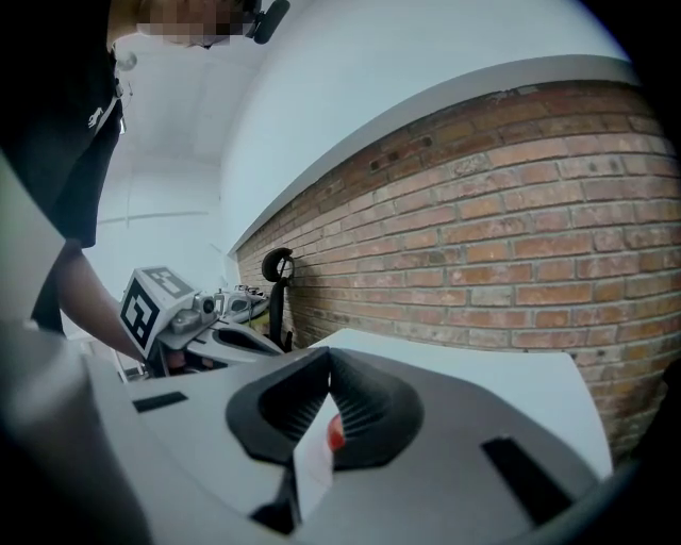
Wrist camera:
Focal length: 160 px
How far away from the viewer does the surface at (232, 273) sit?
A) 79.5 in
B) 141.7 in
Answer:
A
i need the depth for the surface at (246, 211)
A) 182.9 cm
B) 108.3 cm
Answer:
B
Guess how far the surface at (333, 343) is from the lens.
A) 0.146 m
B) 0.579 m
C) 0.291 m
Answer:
B
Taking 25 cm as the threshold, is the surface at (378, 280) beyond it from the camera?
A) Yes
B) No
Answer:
A
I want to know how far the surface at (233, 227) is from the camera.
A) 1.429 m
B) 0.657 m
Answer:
A
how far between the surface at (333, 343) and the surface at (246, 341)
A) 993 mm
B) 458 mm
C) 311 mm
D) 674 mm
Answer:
B
